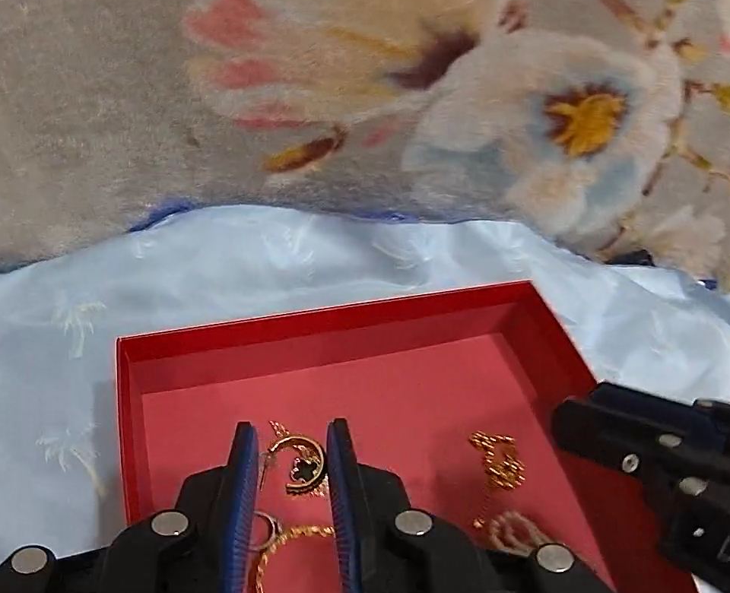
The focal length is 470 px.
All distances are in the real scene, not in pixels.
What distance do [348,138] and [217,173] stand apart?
3.48 inches

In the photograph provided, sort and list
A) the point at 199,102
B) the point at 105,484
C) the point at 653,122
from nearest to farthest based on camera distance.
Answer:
1. the point at 105,484
2. the point at 199,102
3. the point at 653,122

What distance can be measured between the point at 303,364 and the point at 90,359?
131 mm

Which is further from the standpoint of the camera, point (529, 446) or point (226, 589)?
point (529, 446)

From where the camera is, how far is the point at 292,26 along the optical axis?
21.6cm

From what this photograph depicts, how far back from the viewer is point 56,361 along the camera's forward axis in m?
0.238

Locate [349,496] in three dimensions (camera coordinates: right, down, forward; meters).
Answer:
(-0.002, 0.039, 0.086)

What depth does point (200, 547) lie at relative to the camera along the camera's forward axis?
70 millimetres

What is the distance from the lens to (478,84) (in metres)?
0.260

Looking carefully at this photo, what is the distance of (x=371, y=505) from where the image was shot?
0.280ft

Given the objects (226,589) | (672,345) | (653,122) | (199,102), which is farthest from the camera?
(672,345)

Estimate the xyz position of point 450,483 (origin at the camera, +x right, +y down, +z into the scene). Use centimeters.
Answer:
(4.7, 9.7, 23.0)

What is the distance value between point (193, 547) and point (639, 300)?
38.6 centimetres

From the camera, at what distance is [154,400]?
227mm

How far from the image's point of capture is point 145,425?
0.216 m

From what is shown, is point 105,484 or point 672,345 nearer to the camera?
point 105,484

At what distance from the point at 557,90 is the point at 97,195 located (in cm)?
31.3

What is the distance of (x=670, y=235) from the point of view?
392 millimetres

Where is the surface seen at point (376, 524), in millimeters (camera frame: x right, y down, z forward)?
(3, 42, 80)

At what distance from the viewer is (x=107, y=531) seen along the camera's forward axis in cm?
18.1

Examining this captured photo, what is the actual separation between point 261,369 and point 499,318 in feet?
0.510

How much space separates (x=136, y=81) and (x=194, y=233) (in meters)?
0.109

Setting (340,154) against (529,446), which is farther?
(340,154)
